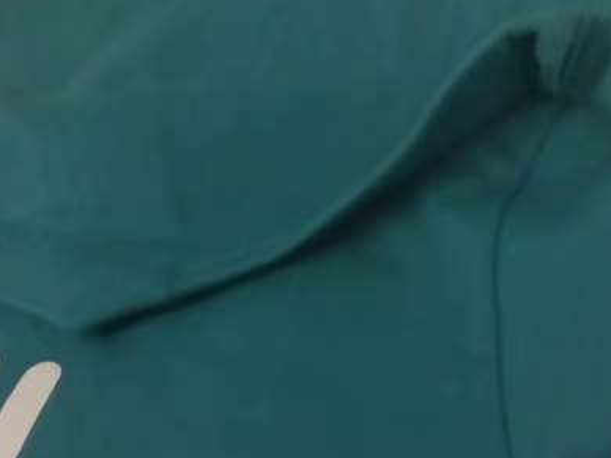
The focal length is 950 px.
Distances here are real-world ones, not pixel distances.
* **distance from pixel (378, 306) to pixel (522, 446):** 6 cm
* **measured depth of pixel (356, 195):** 29 cm
* **nearer the camera, pixel (585, 55) or pixel (522, 446):** pixel (522, 446)
* **pixel (585, 55)–pixel (150, 432) distance:** 17 cm
* **viewer distance to pixel (24, 441):** 28 cm
* **depth of pixel (522, 389):** 24 cm
